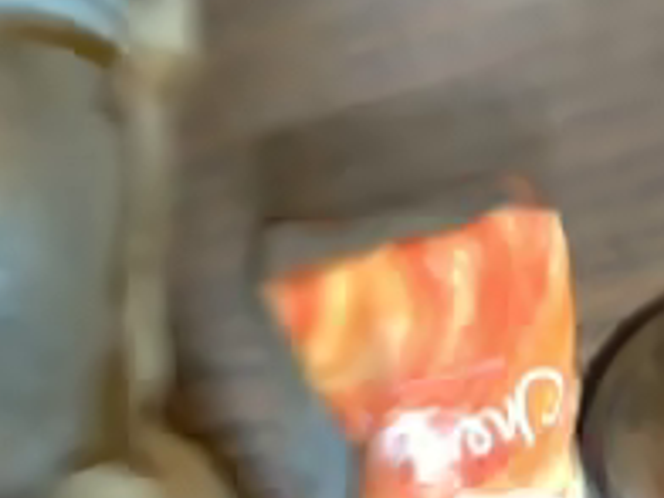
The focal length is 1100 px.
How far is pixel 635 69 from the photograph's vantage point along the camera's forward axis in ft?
0.66

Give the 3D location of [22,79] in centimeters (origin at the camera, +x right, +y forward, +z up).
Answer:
(-4.5, 16.1, 2.4)

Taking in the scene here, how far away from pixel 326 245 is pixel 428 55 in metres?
0.04

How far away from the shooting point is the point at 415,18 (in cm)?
19.8

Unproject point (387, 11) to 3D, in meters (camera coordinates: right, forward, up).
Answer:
(0.010, 0.197, 0.042)

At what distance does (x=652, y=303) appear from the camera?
215 mm

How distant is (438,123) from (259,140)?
33 mm

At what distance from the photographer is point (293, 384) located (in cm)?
21.6

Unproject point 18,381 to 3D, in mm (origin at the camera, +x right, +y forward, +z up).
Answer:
(-50, 177, -21)

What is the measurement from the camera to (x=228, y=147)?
203 millimetres

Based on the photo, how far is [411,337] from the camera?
183mm

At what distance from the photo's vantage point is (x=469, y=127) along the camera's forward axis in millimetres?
204

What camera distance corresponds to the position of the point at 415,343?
183 millimetres

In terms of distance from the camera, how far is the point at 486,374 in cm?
18.4

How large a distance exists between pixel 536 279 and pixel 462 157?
0.03 m

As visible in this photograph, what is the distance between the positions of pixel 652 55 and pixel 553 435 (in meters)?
0.07

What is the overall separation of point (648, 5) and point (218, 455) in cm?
11.9

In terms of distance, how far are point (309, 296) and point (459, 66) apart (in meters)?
0.05
